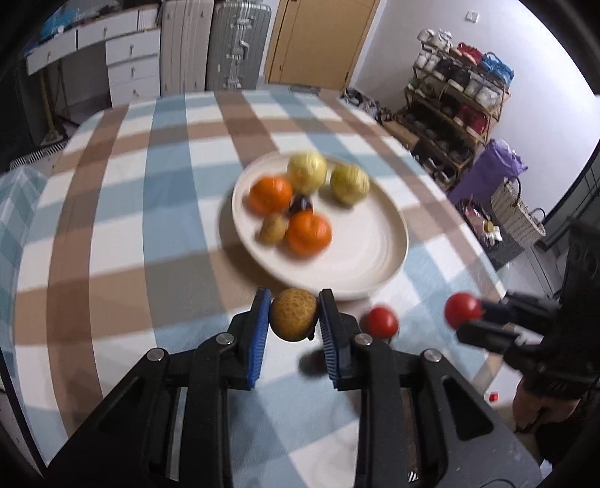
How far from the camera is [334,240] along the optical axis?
0.248 m

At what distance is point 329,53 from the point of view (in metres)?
1.745

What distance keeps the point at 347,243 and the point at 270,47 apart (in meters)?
2.097

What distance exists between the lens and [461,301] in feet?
0.403

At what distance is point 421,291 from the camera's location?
237 millimetres

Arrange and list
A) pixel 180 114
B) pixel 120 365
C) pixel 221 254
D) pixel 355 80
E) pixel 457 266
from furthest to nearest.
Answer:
pixel 355 80, pixel 180 114, pixel 457 266, pixel 221 254, pixel 120 365

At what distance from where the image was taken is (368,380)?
61 mm

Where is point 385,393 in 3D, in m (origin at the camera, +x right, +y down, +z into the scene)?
(0.028, 0.047, 0.053)

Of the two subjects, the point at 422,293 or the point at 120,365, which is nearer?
the point at 120,365

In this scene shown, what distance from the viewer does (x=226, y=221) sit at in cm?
23.3

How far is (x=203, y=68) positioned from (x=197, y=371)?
5.212ft

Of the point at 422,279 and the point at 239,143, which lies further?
the point at 239,143

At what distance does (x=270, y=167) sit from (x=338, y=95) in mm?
2285

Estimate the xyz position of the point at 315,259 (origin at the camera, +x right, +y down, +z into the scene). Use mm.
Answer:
(21, 23, 227)

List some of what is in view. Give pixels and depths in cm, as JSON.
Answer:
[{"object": "round brown fruit", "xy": [293, 314], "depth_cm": 10.6}]

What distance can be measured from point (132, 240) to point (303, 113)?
40.4 cm

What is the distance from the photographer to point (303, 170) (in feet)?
0.794

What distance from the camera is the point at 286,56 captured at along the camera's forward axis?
5.401 ft
